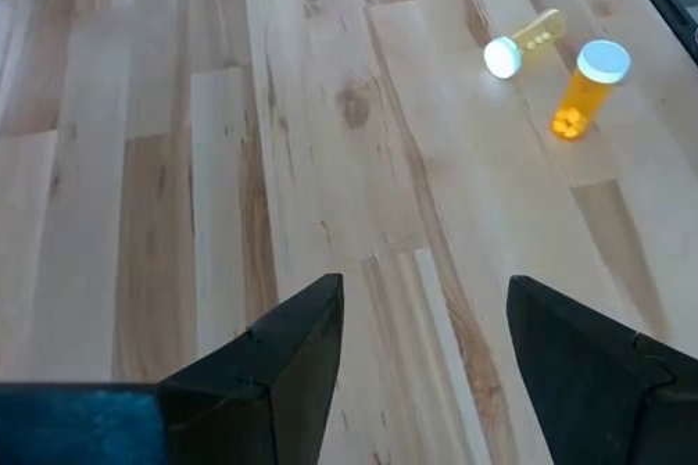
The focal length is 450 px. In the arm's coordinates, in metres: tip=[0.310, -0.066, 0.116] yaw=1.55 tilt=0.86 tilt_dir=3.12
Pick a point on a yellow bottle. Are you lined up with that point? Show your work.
Yellow bottle: at (508, 49)
Spot straight below the gripper: (416, 386)
Gap right in the picture ≈ 0.068 m
Gap up in the picture ≈ 0.208 m
Picture right, in the arm's axes = (cos(yaw), sin(yaw)) = (cos(1.55), sin(1.55)) = (0.021, 1.000)
Picture up, in the arm's axes = (-sin(yaw), cos(yaw)) = (-1.000, 0.021)
Move = gap right × picture right + gap up × picture up = 0.068 × (0.021, 1.000) + 0.208 × (-1.000, 0.021) = (-0.207, 0.072) m
Target = tip + move = (0.310, -0.066) + (-0.207, 0.072) = (0.103, 0.006) m
Length of the move = √((-0.207)² + 0.072²) = 0.219 m
Lined up (within 0.02 m)? 0.219 ≥ 0.02, so no
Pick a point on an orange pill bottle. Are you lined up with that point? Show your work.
Orange pill bottle: at (604, 57)
Spot straight below the gripper: (416, 386)
Gap right in the picture ≈ 0.107 m
Gap up in the picture ≈ 0.160 m
Picture right, in the arm's axes = (cos(yaw), sin(yaw)) = (cos(1.55), sin(1.55)) = (0.021, 1.000)
Picture up, in the arm's axes = (-sin(yaw), cos(yaw)) = (-1.000, 0.021)
Move = gap right × picture right + gap up × picture up = 0.107 × (0.021, 1.000) + 0.160 × (-1.000, 0.021) = (-0.158, 0.110) m
Target = tip + move = (0.310, -0.066) + (-0.158, 0.110) = (0.152, 0.044) m
Length of the move = √((-0.158)² + 0.110²) = 0.193 m
Lined up (within 0.02 m)? 0.193 ≥ 0.02, so no
